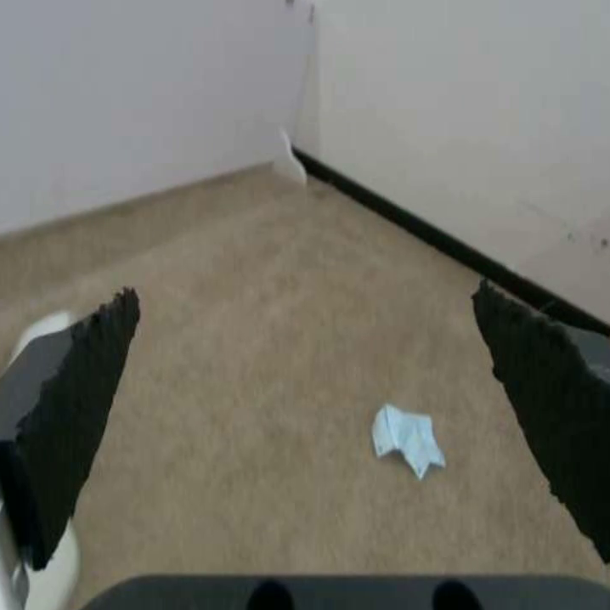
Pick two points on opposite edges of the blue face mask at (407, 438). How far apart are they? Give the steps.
Physical size ~ 12.4 cm
Opposite edges: (373, 420), (444, 459)
Apparent size = sqrt((444 - 373)**2 + (459 - 420)**2) = 81 px
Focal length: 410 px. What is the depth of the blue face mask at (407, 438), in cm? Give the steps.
Depth = focal length * physical size / apparent size = 410 * 12.4 / 81 = 62.8 cm
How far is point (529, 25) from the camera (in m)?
1.058
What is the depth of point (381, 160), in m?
1.339
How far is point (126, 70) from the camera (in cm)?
84.7
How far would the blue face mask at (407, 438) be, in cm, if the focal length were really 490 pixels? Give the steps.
Depth = focal length * physical size / apparent size = 490 * 12.4 / 81 = 75.0 cm
